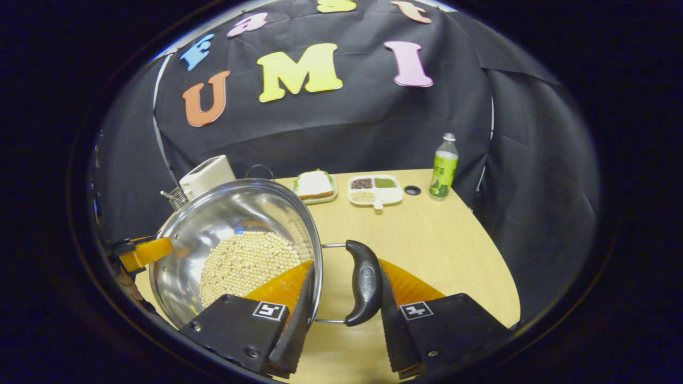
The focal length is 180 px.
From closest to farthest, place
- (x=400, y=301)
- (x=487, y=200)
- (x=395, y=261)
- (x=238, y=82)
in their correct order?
(x=400, y=301) → (x=395, y=261) → (x=238, y=82) → (x=487, y=200)

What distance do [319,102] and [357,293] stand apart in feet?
2.404

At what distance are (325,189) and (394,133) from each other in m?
0.425

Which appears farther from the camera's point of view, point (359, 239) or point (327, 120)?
point (327, 120)

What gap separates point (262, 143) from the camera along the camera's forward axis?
0.692 meters

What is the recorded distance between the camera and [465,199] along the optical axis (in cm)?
79.7

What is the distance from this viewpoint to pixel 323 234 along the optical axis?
1.287ft

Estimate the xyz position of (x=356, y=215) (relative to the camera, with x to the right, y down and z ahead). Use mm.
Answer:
(37, 56, 442)

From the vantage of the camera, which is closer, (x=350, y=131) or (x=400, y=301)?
(x=400, y=301)

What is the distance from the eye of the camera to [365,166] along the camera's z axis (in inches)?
30.30

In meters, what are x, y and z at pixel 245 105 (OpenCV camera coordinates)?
(-0.433, -0.461, 0.577)

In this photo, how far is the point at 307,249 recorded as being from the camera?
169 mm

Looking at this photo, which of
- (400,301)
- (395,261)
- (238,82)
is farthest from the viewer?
(238,82)

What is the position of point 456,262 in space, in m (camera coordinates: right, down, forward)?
(0.231, 0.151, 0.269)

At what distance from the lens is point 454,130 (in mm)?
613

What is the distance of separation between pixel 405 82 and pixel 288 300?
2.633 feet

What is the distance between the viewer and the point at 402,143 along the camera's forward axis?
69.6 centimetres

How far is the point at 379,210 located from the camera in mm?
446

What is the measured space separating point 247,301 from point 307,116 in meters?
0.737

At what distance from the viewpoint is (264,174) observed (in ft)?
2.576

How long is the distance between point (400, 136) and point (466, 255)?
0.597m

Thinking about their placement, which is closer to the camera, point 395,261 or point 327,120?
point 395,261

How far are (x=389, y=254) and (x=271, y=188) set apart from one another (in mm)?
264
